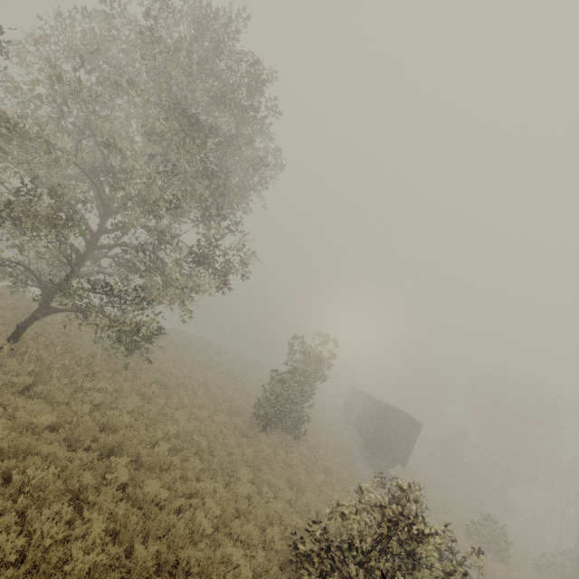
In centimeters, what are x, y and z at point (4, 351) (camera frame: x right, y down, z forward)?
(-1013, 220, 1027)

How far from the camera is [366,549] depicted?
6.24 metres

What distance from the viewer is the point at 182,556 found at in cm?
615

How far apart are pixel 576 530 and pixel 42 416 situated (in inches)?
1369

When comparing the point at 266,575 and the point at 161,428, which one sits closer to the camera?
the point at 266,575

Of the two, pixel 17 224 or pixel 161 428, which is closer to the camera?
pixel 17 224

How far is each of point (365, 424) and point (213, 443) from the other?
19492 millimetres

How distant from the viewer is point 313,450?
19.8 meters

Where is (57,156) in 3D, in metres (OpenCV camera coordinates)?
(-8.84, -5.08, 11.02)

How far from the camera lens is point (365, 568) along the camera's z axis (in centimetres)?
681

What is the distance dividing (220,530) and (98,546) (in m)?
3.52

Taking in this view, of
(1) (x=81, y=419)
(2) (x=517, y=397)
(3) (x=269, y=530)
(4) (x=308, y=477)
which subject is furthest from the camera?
(2) (x=517, y=397)

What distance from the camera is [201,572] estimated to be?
21.3 ft

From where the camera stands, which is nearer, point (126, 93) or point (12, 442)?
point (12, 442)

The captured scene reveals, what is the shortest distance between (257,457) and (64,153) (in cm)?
1380

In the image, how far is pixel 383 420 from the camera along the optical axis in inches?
968

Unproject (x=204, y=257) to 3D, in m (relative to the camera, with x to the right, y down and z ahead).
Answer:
(-3.20, -1.22, 10.97)

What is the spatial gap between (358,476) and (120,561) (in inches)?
686

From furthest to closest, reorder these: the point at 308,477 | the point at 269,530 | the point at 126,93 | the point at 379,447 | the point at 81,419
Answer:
the point at 379,447 → the point at 308,477 → the point at 126,93 → the point at 81,419 → the point at 269,530
